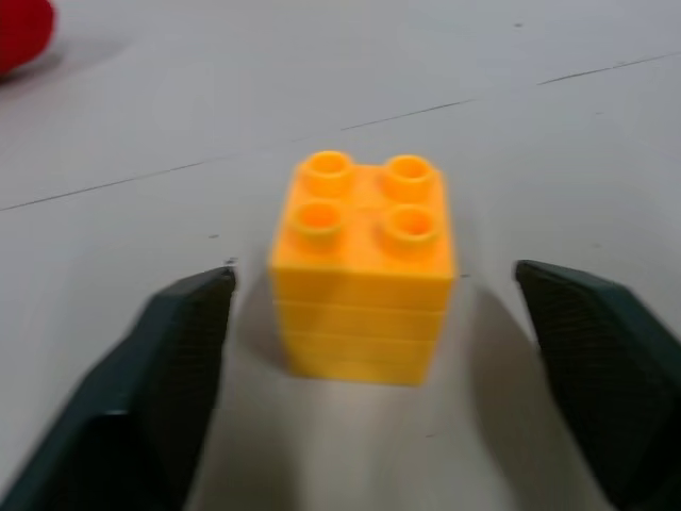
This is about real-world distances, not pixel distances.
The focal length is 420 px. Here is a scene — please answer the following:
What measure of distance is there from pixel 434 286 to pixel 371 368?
29mm

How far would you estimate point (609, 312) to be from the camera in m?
0.068

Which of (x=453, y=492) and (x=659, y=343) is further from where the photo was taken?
(x=453, y=492)

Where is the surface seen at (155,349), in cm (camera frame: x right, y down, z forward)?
(-2.7, 1.4, 6.1)

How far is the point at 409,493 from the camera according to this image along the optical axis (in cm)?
8.3

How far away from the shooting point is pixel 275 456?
0.088m

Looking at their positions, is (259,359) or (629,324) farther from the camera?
(259,359)

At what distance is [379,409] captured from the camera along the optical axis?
0.095 m

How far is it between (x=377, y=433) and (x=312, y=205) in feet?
0.168

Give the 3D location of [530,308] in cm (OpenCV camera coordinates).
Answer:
(4.3, 1.2, 9.6)

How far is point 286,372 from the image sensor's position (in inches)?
4.00

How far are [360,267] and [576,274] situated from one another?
0.147 feet

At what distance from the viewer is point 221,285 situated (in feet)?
0.297

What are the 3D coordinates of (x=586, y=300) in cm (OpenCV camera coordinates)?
(4.3, 0.8, 7.3)

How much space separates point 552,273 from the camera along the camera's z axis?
3.43 inches

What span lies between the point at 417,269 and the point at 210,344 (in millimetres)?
42

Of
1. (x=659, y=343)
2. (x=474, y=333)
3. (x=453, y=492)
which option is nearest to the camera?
(x=659, y=343)

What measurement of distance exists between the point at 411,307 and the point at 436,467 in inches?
1.38

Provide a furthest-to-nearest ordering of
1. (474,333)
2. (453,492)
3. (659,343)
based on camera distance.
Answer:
(474,333) → (453,492) → (659,343)

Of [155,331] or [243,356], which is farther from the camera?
[243,356]

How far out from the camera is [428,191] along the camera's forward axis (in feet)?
0.292

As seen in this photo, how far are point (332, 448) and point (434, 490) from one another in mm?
22

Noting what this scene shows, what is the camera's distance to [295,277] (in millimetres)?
79
